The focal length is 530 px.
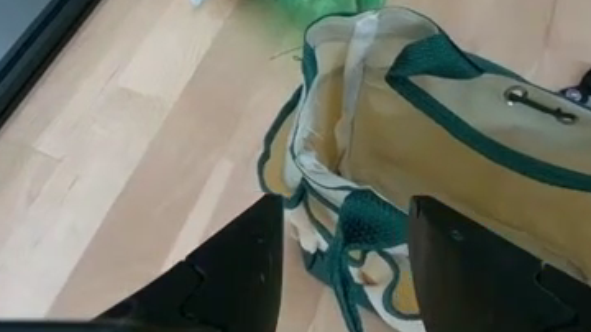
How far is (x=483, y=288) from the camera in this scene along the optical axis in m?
0.074

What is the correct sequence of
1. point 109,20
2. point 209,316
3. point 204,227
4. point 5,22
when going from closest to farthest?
1. point 209,316
2. point 204,227
3. point 109,20
4. point 5,22

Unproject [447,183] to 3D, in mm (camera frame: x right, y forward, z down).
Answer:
(92, 323, 10)

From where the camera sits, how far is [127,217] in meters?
0.333

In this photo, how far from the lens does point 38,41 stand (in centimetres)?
37.1

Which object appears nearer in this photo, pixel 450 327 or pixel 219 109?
pixel 450 327

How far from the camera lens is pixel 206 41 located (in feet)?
1.294

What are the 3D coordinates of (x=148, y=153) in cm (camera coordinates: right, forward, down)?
(-9.8, 35.3, -0.9)

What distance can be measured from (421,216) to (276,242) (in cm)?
2.8

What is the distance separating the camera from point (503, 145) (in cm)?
26.5

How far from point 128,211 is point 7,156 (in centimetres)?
9.3

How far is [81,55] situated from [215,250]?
1.157ft

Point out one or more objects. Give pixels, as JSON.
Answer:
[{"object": "green strap", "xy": [343, 255]}]

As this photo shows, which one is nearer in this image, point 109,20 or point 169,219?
point 169,219

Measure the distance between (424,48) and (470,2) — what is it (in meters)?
0.217

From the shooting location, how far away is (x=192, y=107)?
36.9 centimetres

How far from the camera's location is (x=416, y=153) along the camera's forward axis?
0.309 metres

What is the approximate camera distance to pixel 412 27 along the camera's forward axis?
230 millimetres
